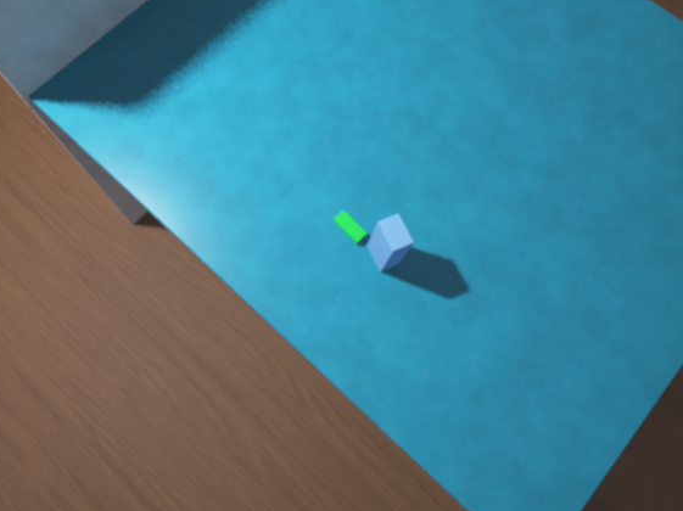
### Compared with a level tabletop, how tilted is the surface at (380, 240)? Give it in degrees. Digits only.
89

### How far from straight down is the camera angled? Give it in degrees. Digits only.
17

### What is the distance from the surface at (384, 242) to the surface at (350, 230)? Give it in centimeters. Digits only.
11.8

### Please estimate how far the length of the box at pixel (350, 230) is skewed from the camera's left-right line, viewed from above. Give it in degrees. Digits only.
46

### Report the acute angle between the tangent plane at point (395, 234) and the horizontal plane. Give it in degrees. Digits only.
0

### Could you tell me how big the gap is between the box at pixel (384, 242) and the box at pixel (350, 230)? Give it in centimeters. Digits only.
1.5

